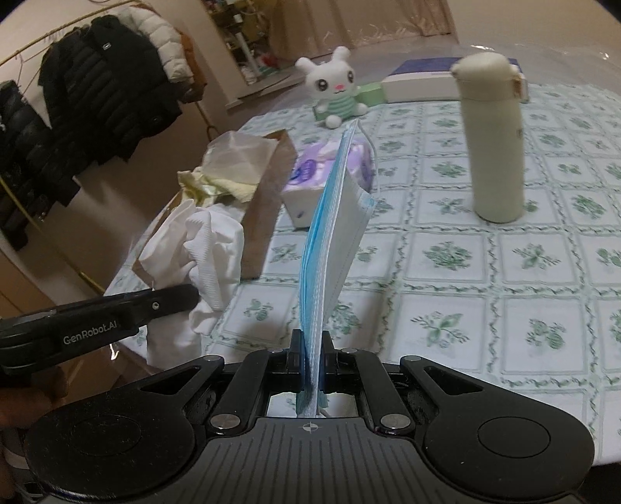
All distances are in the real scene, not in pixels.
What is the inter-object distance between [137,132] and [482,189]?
112.9 centimetres

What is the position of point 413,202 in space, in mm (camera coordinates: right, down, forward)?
(133, -84, 347)

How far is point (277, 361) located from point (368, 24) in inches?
90.45

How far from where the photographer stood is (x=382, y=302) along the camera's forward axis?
270 millimetres

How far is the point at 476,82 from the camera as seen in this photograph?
0.182 m

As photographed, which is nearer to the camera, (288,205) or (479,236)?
(479,236)

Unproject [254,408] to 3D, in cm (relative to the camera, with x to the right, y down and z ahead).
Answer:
(-1.3, 3.3, 6.2)

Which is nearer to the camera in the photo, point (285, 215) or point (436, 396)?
point (436, 396)

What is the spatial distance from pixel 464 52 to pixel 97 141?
62.57 inches

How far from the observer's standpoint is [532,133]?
1.108 feet

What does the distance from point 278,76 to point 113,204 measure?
4.183 feet

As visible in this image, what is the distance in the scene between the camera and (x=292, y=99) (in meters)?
0.921

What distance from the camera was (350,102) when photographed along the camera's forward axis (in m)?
0.586

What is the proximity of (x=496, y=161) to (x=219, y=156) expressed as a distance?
41.6cm

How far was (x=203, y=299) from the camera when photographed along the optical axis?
0.627 ft

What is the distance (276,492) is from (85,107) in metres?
1.355

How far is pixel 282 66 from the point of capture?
6.481ft

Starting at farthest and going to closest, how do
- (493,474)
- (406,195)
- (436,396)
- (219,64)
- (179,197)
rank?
1. (219,64)
2. (179,197)
3. (406,195)
4. (436,396)
5. (493,474)

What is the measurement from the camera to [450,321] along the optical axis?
22.8 cm

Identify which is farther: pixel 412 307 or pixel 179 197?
pixel 179 197

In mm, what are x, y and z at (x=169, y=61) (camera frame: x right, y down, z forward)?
(-574, -852, 866)

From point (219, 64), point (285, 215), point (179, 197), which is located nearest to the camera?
point (285, 215)

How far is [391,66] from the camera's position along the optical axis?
33.62 inches
